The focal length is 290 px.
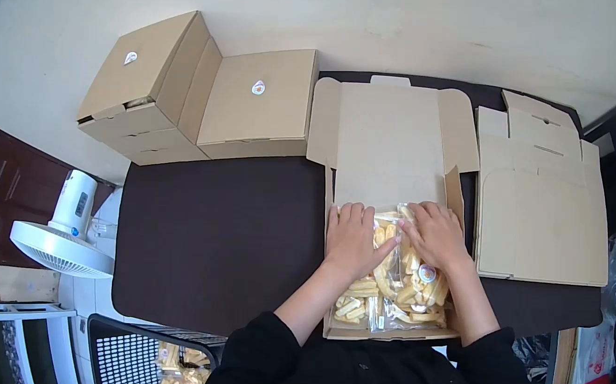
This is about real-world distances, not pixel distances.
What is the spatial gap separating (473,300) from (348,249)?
0.183 m

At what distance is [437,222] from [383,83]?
1.091 feet

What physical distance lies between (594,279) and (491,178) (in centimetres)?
33.1

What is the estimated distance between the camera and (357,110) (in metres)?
0.564

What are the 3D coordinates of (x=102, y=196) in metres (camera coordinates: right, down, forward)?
(-1.447, -0.027, 1.621)

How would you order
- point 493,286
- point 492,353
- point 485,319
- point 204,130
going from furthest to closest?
point 204,130 > point 493,286 > point 485,319 > point 492,353

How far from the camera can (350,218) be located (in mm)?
421

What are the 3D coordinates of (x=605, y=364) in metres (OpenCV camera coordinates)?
(1.053, 0.607, 0.457)

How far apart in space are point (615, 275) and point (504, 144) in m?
0.771

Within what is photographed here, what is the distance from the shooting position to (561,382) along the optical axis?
51.2 centimetres

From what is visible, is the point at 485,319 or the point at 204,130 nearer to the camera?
the point at 485,319

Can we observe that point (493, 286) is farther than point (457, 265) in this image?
Yes

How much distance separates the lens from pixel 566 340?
1.823 feet

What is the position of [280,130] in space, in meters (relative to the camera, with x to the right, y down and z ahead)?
(-0.049, -0.105, 0.484)

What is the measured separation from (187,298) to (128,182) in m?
0.333

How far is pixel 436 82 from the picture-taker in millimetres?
549

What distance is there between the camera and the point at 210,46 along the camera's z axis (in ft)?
1.652

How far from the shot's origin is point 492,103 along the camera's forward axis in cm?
50.3

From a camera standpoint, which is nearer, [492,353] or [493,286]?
[492,353]

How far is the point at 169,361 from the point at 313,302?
2.256 feet

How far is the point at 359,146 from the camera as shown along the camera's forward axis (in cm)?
54.5

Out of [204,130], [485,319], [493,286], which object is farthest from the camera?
[204,130]

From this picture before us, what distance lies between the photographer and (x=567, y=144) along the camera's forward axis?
43.9cm
